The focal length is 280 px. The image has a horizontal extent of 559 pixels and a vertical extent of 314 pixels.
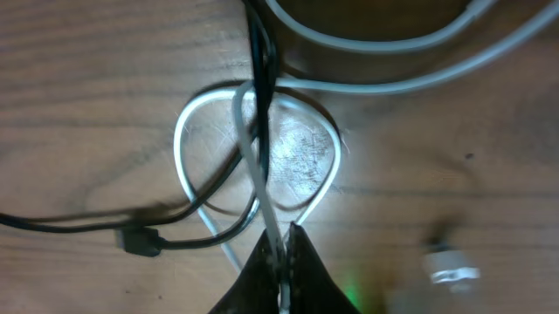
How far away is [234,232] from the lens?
164 mm

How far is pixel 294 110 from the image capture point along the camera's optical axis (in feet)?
0.39

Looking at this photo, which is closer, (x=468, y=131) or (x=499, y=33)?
(x=499, y=33)

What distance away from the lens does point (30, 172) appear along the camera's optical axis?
0.525 feet

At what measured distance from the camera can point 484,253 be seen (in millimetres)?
153

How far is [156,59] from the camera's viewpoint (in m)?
0.12

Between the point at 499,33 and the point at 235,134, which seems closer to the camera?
the point at 499,33

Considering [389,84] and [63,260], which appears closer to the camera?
[389,84]

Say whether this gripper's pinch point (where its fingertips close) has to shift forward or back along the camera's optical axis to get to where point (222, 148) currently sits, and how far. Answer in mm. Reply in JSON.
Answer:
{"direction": "forward", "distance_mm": 41}

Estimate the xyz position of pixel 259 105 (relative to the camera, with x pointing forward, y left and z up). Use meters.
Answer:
(0.116, 0.007, 0.021)

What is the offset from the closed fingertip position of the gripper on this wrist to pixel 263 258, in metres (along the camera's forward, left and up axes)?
(-0.023, 0.003, 0.009)

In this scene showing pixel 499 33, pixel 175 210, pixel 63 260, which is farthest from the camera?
pixel 63 260

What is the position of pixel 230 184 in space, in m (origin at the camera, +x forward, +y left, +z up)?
(0.147, 0.024, -0.015)

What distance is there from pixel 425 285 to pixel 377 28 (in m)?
0.16

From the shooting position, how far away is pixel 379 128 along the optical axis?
0.12 meters

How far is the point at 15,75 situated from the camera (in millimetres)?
127

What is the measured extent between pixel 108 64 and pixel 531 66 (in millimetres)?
162

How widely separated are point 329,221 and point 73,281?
0.21 m

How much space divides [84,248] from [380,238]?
0.20 metres

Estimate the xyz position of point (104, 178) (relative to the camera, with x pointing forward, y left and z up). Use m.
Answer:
(0.156, 0.095, -0.013)

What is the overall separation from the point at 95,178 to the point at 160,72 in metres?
0.08

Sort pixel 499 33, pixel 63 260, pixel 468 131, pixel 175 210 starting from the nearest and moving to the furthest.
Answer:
pixel 499 33 < pixel 468 131 < pixel 175 210 < pixel 63 260

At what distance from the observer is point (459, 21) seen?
94 millimetres

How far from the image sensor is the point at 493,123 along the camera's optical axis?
112 mm

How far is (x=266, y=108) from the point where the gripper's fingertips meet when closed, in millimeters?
59

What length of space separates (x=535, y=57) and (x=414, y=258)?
0.375ft

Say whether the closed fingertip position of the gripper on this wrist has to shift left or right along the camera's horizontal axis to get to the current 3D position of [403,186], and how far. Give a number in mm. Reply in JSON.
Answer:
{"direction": "right", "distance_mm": 60}
